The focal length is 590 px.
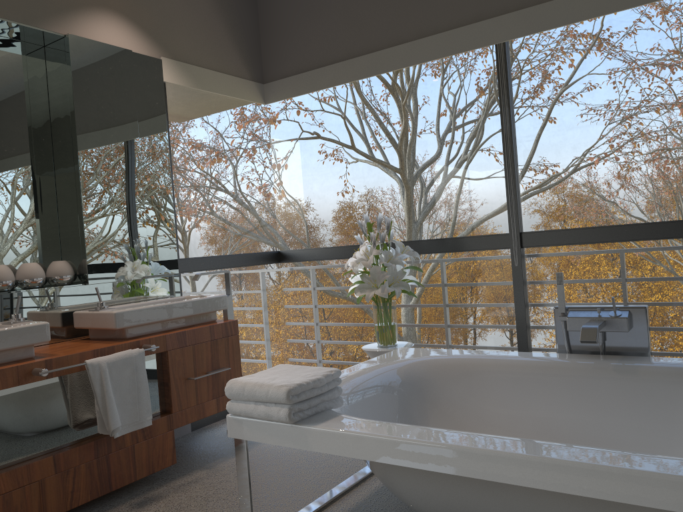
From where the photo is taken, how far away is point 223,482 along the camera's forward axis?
283 centimetres

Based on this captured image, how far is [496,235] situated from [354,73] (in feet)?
4.76

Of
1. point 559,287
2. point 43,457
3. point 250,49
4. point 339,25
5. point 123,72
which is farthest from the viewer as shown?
point 250,49

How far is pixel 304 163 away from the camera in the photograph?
6.96 meters

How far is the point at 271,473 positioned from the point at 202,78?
2516 mm

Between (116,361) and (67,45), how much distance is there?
5.61 feet

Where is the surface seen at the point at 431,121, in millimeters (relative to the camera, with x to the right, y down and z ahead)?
(893, -1276, 5843)

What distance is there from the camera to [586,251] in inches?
246

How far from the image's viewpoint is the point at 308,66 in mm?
4194

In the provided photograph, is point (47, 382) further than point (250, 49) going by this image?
No

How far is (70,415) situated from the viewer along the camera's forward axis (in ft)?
8.48

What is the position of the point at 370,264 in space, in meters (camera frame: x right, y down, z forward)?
(0.16, 0.08, 3.26)

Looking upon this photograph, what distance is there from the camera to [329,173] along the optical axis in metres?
6.71

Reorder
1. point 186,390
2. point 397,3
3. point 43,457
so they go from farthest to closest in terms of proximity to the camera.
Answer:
point 397,3 → point 186,390 → point 43,457

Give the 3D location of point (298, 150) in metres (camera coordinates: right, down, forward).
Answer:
(-0.51, -1.18, 7.01)

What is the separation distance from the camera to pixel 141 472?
9.21 feet

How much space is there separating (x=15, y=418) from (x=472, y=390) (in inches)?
77.6

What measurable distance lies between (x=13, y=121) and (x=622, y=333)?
3.18 meters

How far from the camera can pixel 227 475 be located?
2.91m

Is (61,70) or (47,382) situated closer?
(47,382)

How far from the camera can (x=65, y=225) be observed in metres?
3.22

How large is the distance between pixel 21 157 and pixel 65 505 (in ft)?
5.78
